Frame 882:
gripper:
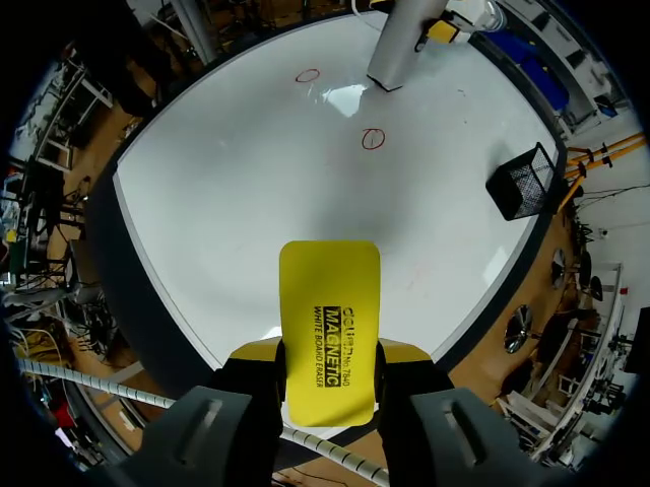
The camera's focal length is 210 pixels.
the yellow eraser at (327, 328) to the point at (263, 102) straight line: 30.0 cm
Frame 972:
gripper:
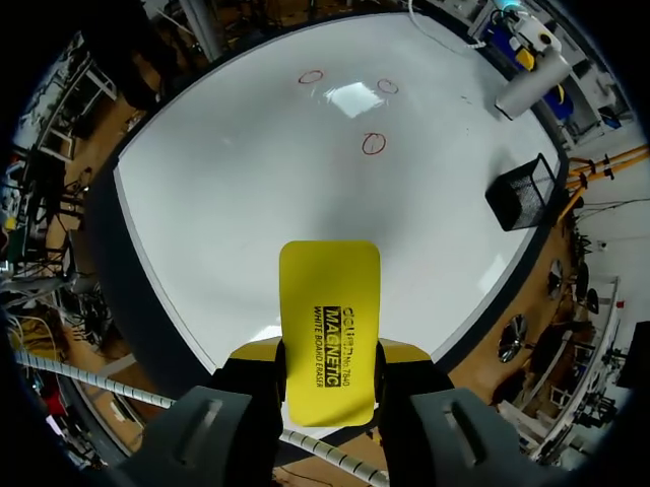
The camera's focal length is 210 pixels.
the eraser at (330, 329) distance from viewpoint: 8.9 cm
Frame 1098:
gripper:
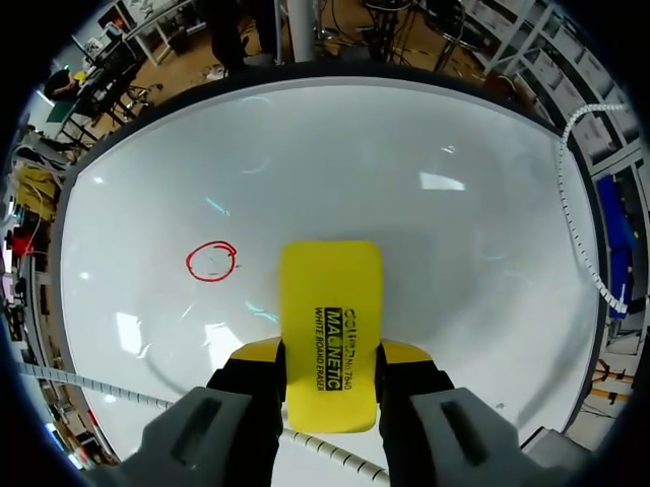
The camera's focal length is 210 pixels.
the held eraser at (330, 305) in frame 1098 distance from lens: 9.1 cm
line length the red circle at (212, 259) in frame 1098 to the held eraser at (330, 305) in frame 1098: 8.8 cm
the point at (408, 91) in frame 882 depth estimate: 25.1 cm
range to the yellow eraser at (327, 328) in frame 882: 9.4 cm
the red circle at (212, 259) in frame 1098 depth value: 12.6 cm
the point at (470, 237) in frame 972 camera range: 24.6 cm
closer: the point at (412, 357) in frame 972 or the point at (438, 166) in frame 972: the point at (412, 357) in frame 972
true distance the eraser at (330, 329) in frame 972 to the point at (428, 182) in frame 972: 23.4 cm
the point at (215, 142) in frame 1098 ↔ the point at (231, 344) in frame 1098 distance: 15.2 cm
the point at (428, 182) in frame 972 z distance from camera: 24.6 cm
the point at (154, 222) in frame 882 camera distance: 22.5 cm
